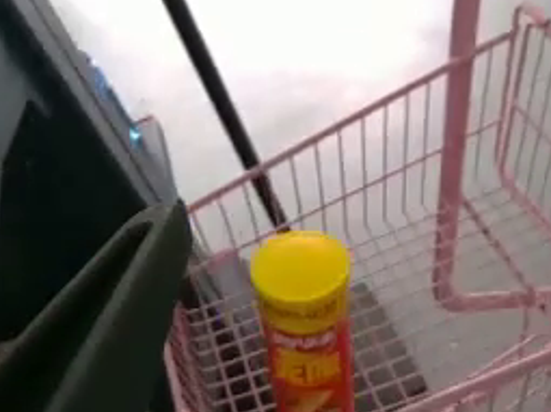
[INFO] estimated 3D distance, point column 333, row 287 to point column 258, row 63: 6.0 ft
[INFO] lens-to-point column 46, row 281 distance: 2.7 ft
[INFO] point column 312, row 46 vs point column 50, row 154 closest: point column 50, row 154
[INFO] point column 189, row 128 distance to camera: 6.7 ft
[INFO] point column 312, row 111 camera range: 6.7 ft
[INFO] closer: point column 258, row 63 or point column 333, row 287: point column 333, row 287
[INFO] measured distance point column 189, row 128 to point column 50, row 154: 4.3 ft
[INFO] point column 312, row 111 distance from point column 312, row 46: 1.0 ft
